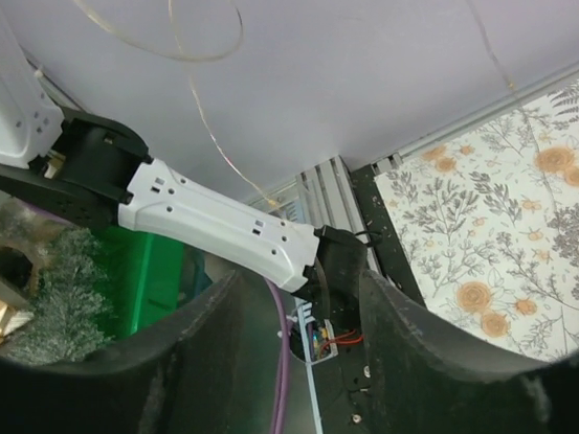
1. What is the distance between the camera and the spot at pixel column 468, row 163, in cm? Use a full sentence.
From where the picture was taken, the spot at pixel column 468, row 163 is about 59.1 cm away.
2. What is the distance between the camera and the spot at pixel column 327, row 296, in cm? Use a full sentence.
From where the picture was taken, the spot at pixel column 327, row 296 is about 42.3 cm away.
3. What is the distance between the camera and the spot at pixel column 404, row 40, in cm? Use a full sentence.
From where the picture was taken, the spot at pixel column 404, row 40 is about 60.0 cm away.
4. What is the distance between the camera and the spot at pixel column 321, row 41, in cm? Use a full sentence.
From where the picture was taken, the spot at pixel column 321, row 41 is about 59.0 cm away.
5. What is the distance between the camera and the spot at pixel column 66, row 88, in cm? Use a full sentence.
From where the picture was taken, the spot at pixel column 66, row 88 is about 59.9 cm away.
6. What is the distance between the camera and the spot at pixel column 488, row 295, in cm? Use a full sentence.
From where the picture was taken, the spot at pixel column 488, row 295 is about 46.5 cm away.
